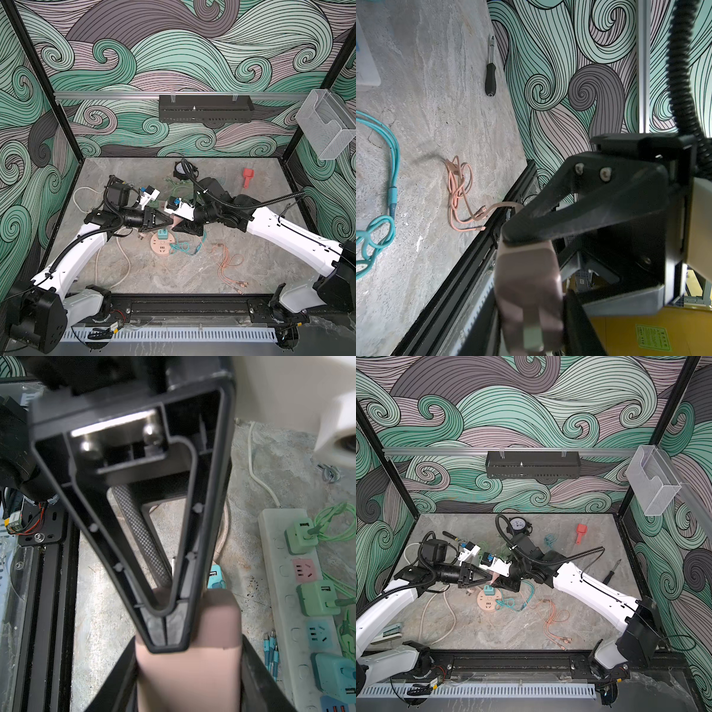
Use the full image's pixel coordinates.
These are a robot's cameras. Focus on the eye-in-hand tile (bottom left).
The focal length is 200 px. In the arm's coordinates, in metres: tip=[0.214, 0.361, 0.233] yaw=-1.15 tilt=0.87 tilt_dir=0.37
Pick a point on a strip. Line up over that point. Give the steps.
Strip: pixel (292, 590)
Spot straight below the gripper: (185, 645)
Gap right in the image ~ 0.173 m
Gap up in the image ~ 0.048 m
Image right, in the arm's axes = (cos(yaw), sin(yaw)) = (cos(-1.15), sin(-1.15)) = (0.408, -0.913)
Image up, in the arm's axes = (-sin(yaw), cos(yaw)) = (0.913, 0.408)
Move = gap right * image right + gap up * image up = 0.173 * (0.408, -0.913) + 0.048 * (0.913, 0.408) = (0.114, -0.138) m
Target = tip + move = (0.214, 0.361) + (0.114, -0.138) = (0.328, 0.223) m
Distance to move = sqrt(0.114**2 + (-0.138)**2) = 0.179 m
Already lined up (within 0.02 m)? 0.179 >= 0.02, so no
